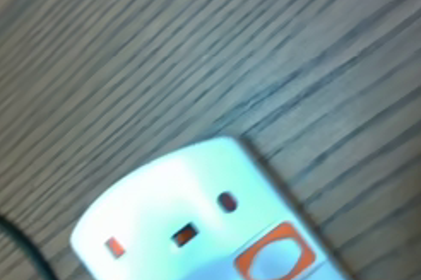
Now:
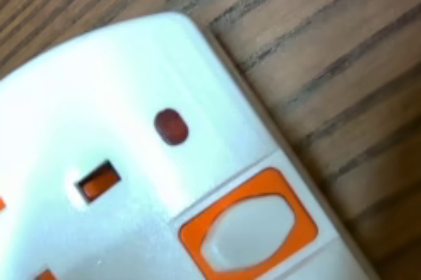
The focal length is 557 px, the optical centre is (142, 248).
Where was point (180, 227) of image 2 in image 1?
[235, 259]
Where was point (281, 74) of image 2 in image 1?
[288, 163]
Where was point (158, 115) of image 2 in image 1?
[219, 195]
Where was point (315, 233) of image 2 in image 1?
[314, 258]
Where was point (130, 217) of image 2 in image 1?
[205, 254]
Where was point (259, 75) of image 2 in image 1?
[274, 164]
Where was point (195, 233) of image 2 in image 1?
[244, 261]
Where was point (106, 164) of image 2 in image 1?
[189, 225]
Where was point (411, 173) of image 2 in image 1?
[371, 219]
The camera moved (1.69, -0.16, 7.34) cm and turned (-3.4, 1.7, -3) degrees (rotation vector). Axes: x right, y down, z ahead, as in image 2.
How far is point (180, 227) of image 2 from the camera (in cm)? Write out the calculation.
Same point in image 1: (235, 259)
Lens distortion: small
Corrected for the turn = (235, 259) rotated by (3.4, -1.7, 3) degrees = (218, 230)
Shift in x = 218 - 180 = 38 px
Pixels from centre = 218 - 142 = 76 px
Depth = (focal length * move right - pixels from centre * move ahead) / shift = (557 * 1.69 - 76 * 7.34) / 38 = (941.33 - 557.84) / 38 = 383.49 / 38 = 10.1 cm
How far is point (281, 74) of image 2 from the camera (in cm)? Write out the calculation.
Same point in image 1: (288, 163)
Lens distortion: small
Corrected for the turn = (288, 163) rotated by (3.4, -1.7, 3) degrees = (277, 137)
Shift in y = 137 - 74 = 63 px
Pixels from centre = 137 - 248 = -111 px
Depth = (focal length * move down - pixels from centre * move ahead) / shift = (557 * (-0.16) - (-111) * 7.34) / 63 = (-89.12 - (-814.74)) / 63 = 725.62 / 63 = 11.5 cm
